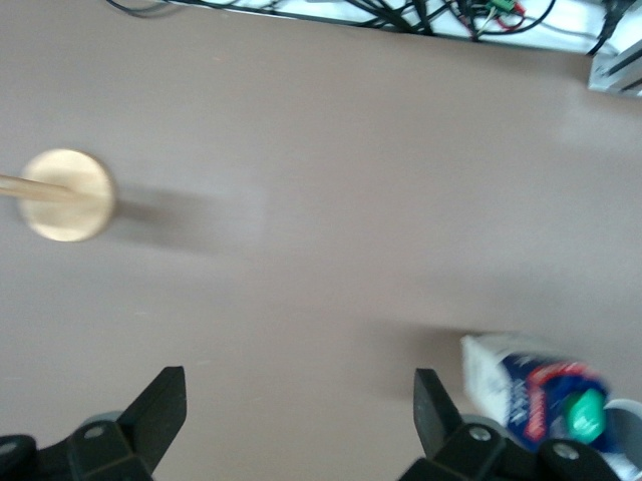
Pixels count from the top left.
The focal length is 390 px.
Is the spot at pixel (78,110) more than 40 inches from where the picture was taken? No.
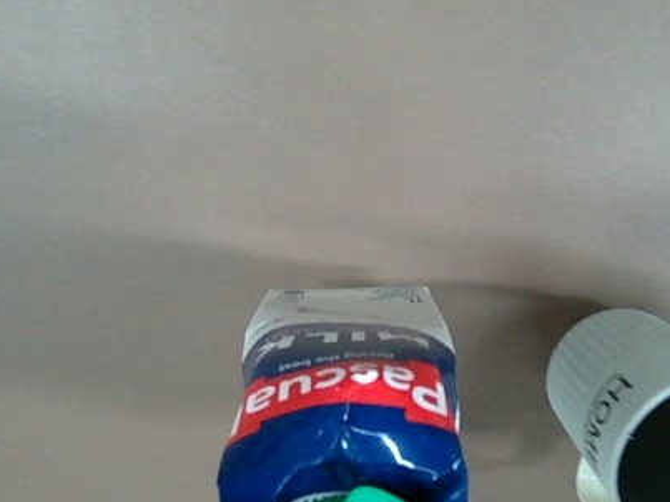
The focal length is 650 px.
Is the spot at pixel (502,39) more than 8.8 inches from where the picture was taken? Yes.
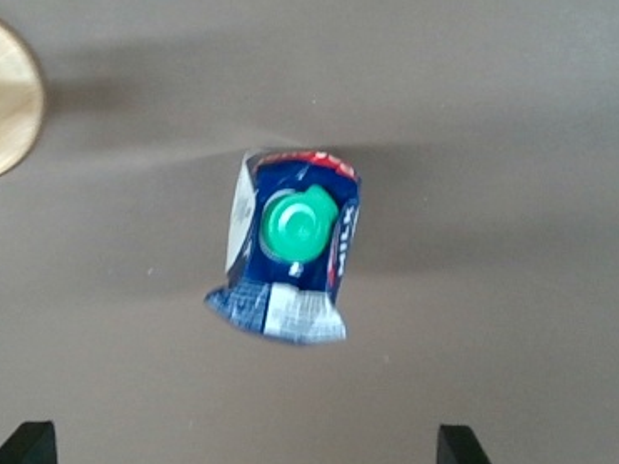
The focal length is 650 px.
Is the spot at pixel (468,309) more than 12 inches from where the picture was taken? Yes.
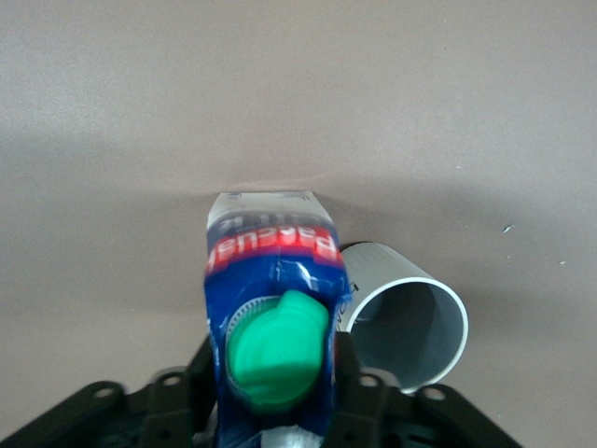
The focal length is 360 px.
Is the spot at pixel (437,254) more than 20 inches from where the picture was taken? No.
